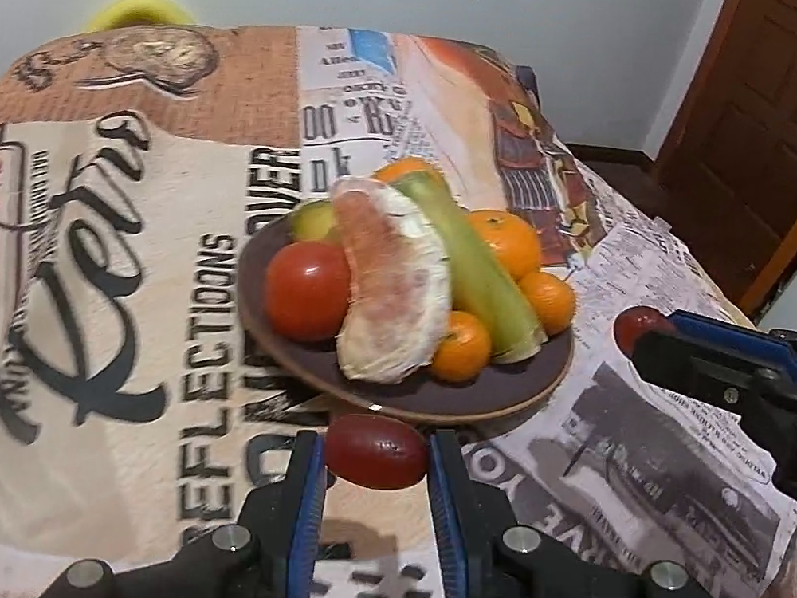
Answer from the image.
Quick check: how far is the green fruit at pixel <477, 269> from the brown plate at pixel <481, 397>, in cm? Around 6.3 cm.
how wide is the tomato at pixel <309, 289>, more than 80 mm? No.
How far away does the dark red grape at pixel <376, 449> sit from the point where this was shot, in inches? Around 4.7 in.
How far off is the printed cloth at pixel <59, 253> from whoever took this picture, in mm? Roughly 230 mm from the viewpoint.
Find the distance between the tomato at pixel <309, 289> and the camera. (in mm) Maybe 219 mm.
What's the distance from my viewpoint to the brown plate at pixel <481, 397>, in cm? That's 22.7 cm.
